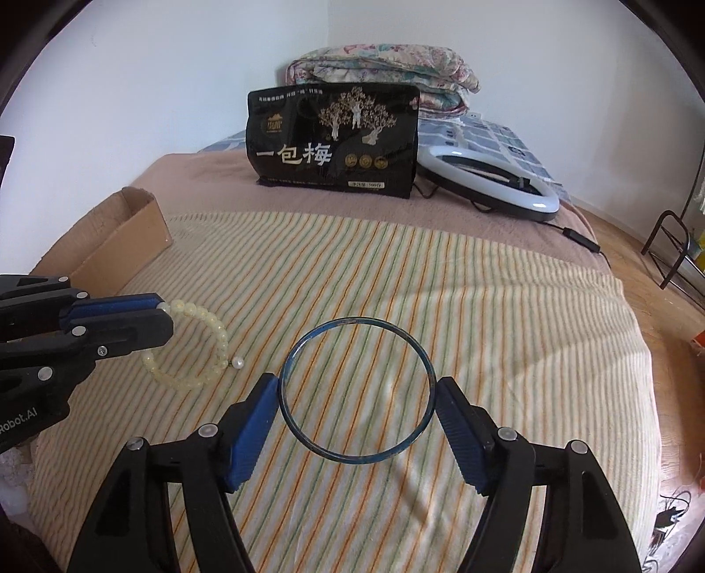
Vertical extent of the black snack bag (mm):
132
